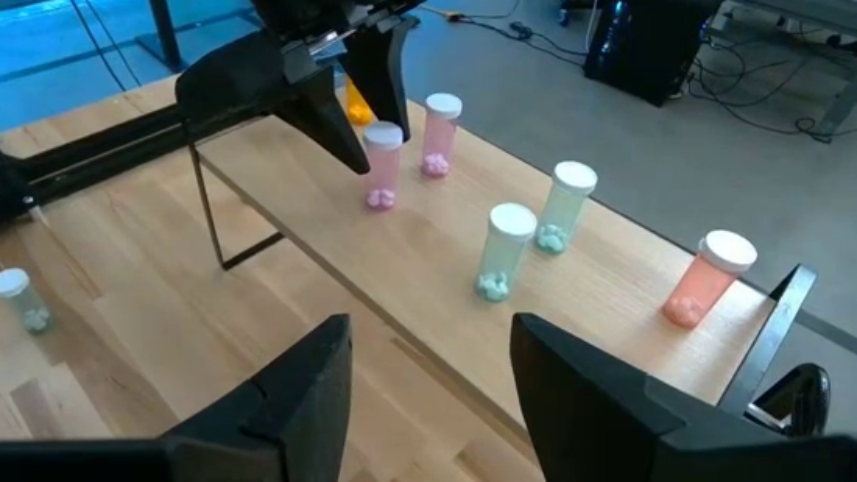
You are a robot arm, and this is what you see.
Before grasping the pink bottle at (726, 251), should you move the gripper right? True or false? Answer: True.
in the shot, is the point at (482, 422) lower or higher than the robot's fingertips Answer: Lower.
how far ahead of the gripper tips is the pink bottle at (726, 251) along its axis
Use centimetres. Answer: ~16 centimeters.
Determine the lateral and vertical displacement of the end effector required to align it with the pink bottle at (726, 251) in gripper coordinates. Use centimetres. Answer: Right 17 centimeters, down 4 centimeters.
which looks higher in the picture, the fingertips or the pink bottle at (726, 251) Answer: The pink bottle at (726, 251).
